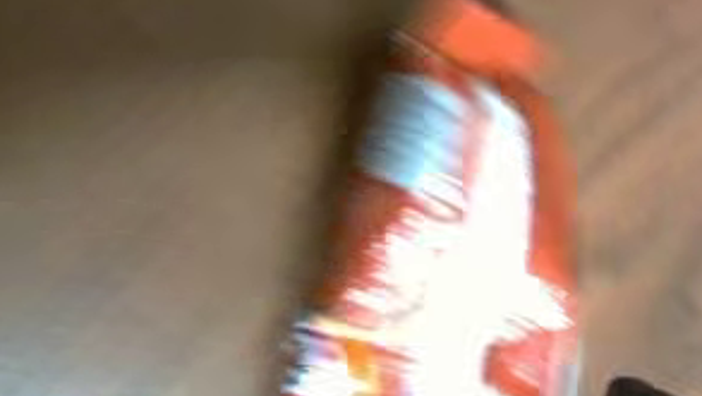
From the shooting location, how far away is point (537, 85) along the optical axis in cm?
19.0

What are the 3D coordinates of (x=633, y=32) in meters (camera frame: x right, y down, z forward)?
(0.067, -0.040, 0.205)

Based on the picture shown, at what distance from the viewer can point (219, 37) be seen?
5.75 inches

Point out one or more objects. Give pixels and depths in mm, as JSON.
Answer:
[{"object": "orange-red glossy packet", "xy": [434, 327], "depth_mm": 170}]

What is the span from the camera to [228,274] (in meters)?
0.15

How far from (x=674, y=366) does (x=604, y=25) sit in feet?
0.31

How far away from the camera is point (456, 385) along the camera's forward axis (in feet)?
0.58

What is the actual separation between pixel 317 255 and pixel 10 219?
64 mm

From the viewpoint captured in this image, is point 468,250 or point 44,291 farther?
point 468,250

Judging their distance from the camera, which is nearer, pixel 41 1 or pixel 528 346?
pixel 41 1

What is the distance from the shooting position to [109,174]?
13.8 centimetres

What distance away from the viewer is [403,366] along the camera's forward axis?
168 millimetres

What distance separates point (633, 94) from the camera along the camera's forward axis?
0.682ft

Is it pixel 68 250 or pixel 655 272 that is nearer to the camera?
pixel 68 250

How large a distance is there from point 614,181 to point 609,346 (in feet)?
0.14

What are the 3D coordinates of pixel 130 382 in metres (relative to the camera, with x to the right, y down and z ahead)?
(-0.042, 0.035, 0.145)

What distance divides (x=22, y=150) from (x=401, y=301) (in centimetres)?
8.1

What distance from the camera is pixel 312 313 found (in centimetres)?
16.2
